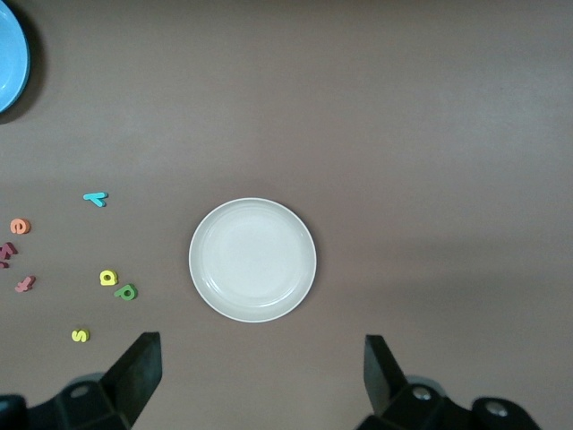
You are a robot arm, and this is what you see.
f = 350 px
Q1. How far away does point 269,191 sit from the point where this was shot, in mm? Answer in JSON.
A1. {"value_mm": 546}

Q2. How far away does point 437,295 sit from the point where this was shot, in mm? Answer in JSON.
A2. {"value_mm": 559}

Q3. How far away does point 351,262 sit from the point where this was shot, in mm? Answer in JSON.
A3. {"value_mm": 556}

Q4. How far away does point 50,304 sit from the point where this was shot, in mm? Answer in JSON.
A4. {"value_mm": 579}

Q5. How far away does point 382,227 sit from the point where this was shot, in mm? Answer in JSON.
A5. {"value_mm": 549}

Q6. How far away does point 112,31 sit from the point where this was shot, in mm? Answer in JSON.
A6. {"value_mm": 524}

